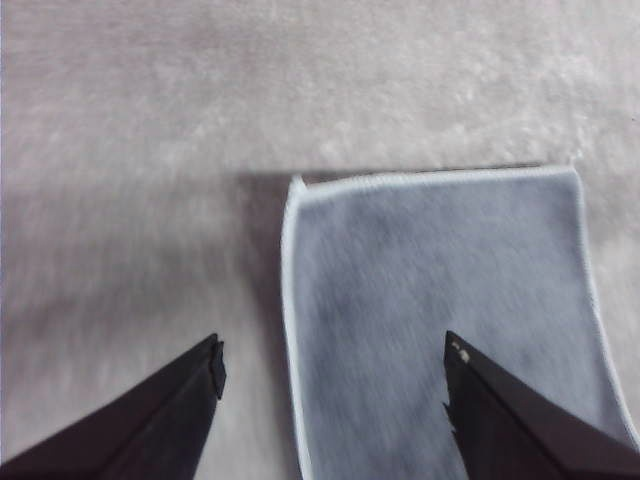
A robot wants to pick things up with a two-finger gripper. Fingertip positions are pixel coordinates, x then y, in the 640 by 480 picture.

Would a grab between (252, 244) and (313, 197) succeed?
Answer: No

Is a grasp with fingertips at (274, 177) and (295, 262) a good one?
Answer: No

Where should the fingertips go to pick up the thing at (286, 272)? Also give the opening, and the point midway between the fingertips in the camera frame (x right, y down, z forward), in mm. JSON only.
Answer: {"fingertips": [[248, 220], [316, 246]], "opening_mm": 34, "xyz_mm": [-21, -2, 195]}

